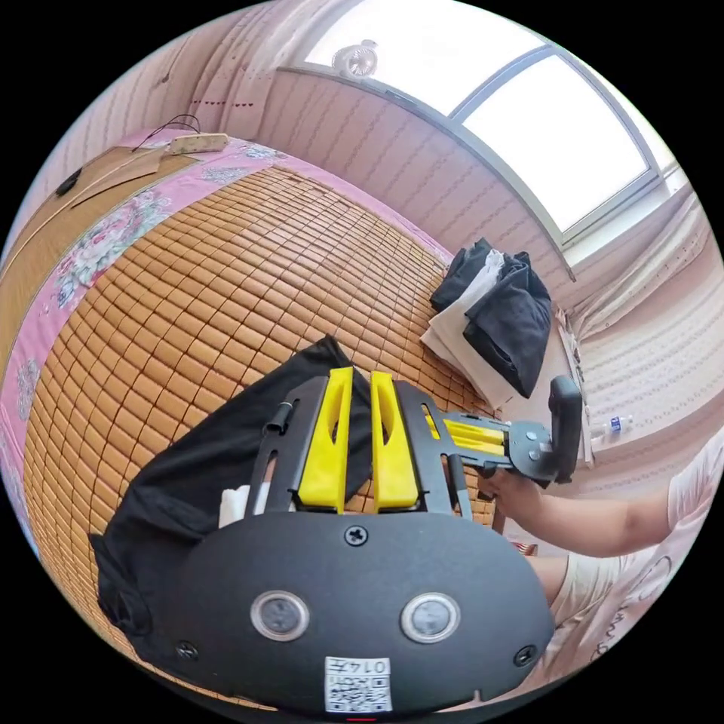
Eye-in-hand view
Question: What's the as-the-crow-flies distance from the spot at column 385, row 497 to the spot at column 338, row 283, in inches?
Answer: Straight line: 13.8in.

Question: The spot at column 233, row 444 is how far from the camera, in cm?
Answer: 19.8cm or so.

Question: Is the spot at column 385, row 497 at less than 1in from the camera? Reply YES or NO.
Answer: NO

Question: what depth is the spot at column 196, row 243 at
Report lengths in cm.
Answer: Around 24.7cm.

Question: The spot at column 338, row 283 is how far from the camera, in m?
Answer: Looks like 0.351m.

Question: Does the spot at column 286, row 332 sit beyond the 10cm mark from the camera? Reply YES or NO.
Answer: YES

